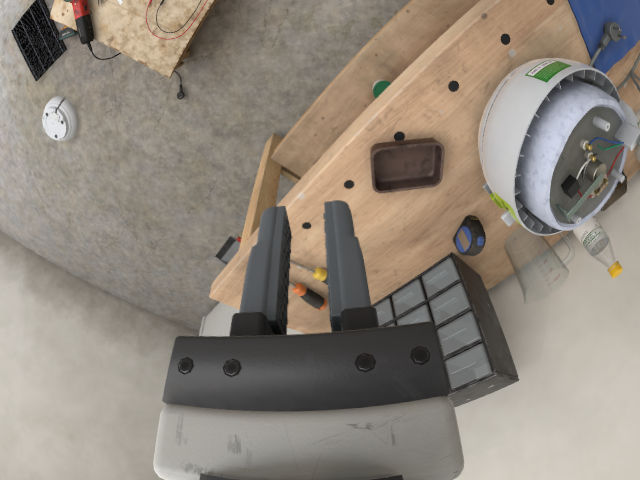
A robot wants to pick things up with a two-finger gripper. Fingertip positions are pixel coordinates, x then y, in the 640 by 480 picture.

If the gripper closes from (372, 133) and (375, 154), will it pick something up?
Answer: No

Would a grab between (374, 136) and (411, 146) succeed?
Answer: No

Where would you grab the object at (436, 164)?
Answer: [[393, 170], [407, 192]]

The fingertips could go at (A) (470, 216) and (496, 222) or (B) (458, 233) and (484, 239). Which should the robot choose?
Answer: B

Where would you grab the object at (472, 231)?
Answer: [[452, 249], [487, 229]]

